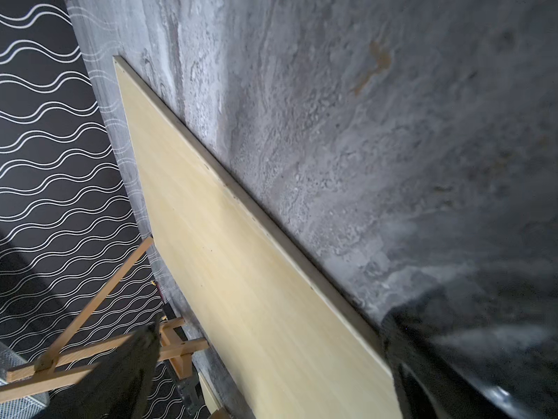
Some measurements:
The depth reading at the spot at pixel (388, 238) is 80mm.
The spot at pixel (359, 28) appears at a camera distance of 63mm.
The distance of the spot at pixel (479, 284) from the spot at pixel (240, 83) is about 109mm.
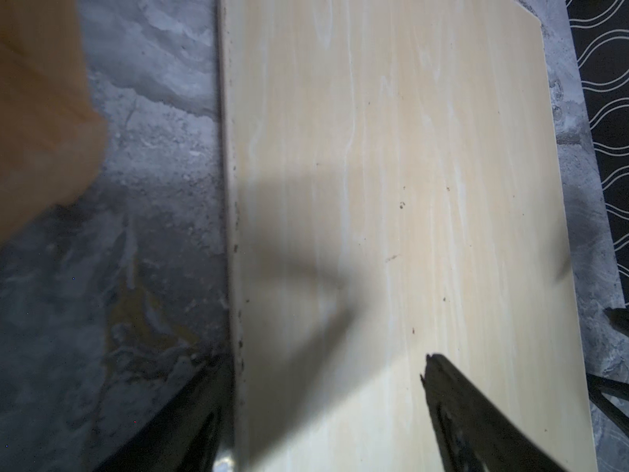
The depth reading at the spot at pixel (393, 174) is 137mm.
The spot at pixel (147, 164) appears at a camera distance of 93mm.
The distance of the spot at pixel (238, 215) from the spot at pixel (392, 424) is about 117mm.
